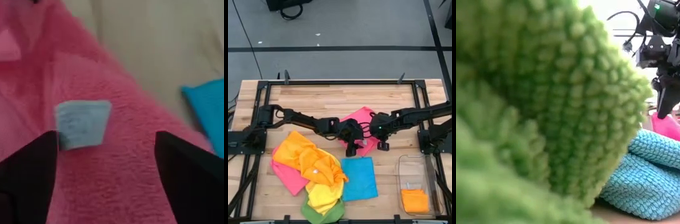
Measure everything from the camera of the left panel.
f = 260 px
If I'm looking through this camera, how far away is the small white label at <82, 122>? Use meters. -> 0.118 meters.
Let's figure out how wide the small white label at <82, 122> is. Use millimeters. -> 24 millimeters.
